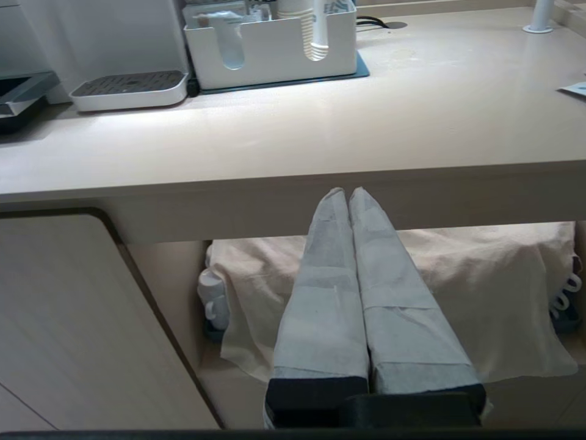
How long would a straight line from the surface at 152,69 to the surface at 148,391 be in millimeters? Use a full sentence.
The distance of the surface at 152,69 from the surface at 148,391 is about 634 mm.

How long would a straight line from the surface at 27,85 to the surface at 522,171 be in millimeters? Use a full sentence.
The distance of the surface at 27,85 from the surface at 522,171 is about 722 mm.

How long would a straight line from the surface at 345,68 to the surface at 10,346 be in millimeters? Use a full sentence.
The distance of the surface at 345,68 from the surface at 10,346 is about 773 mm.

What's the camera depth reading for the surface at 505,75 in millimeters? Use a full sentence.
The z-distance from the camera to the surface at 505,75 is 639 mm.

What depth does the camera see the surface at 152,69 at in millimeters? Use a full sentence.
The range from the camera to the surface at 152,69 is 727 mm.

For the surface at 148,391 and the surface at 522,171, which is farther from the camera? Use a full sentence.
Of the two, the surface at 148,391 and the surface at 522,171, the farther is the surface at 148,391.

